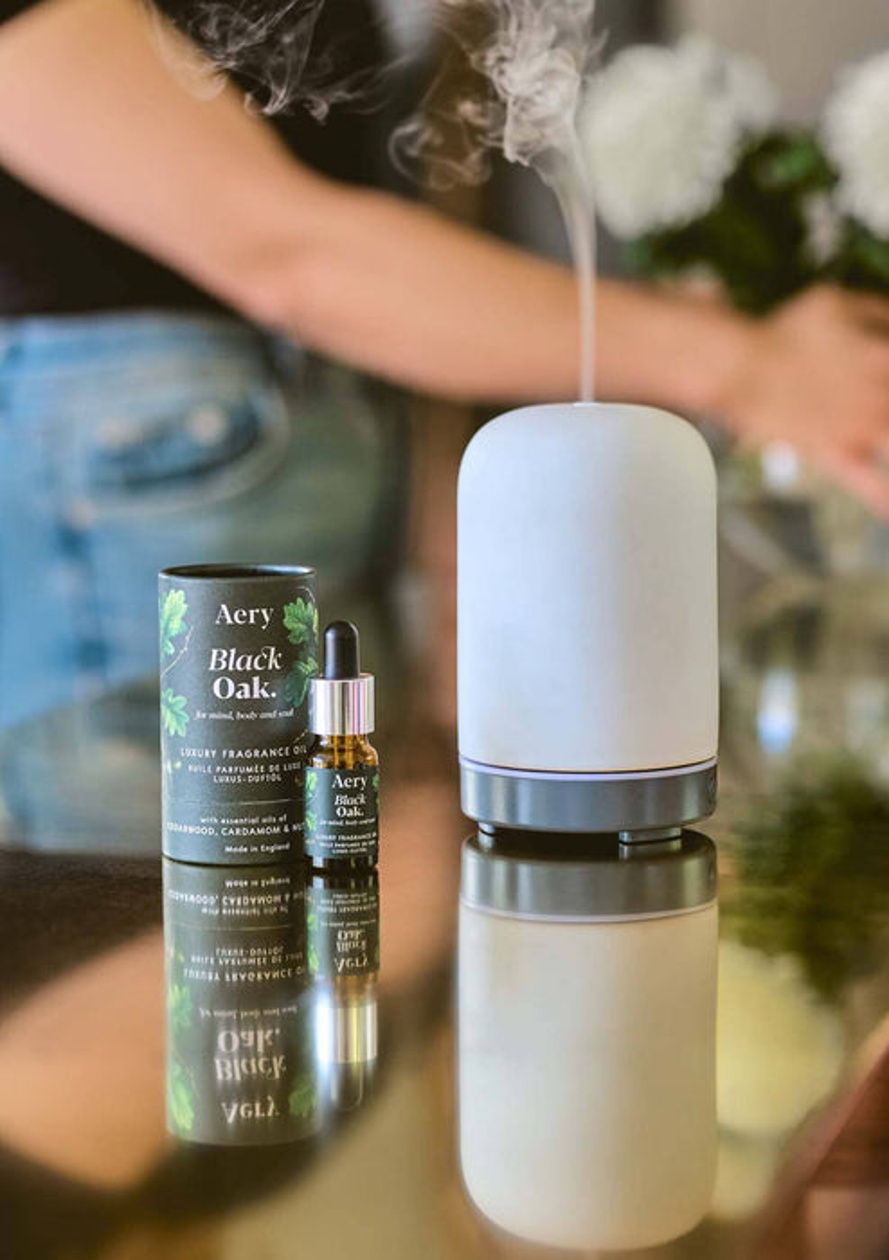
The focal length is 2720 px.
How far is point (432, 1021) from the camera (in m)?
0.808
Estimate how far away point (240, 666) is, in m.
0.968
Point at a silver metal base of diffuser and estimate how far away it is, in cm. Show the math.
Location: (589, 798)
Edge pixels: (461, 798), (715, 800)
Span in the image = sqrt((715 - 461)^2 + (800 - 798)^2) = 254 px
Real span ≈ 9.1 cm
Distance = focal length * real span / span in the image = 2720 * 9.1 / 254 = 97.4 cm
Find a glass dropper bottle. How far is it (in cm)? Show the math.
Location: (342, 760)
Edge pixels: (342, 621), (342, 868)
Span in the image = 868 - 621 = 247 px
Real span ≈ 8.7 cm
Distance = focal length * real span / span in the image = 2720 * 8.7 / 247 = 95.8 cm
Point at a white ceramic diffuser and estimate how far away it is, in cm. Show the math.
Location: (589, 620)
Edge pixels: (585, 404), (589, 828)
Span in the image = sqrt((589 - 585)^2 + (828 - 404)^2) = 424 px
Real span ≈ 15.2 cm
Distance = focal length * real span / span in the image = 2720 * 15.2 / 424 = 97.5 cm
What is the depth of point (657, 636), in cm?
97.1
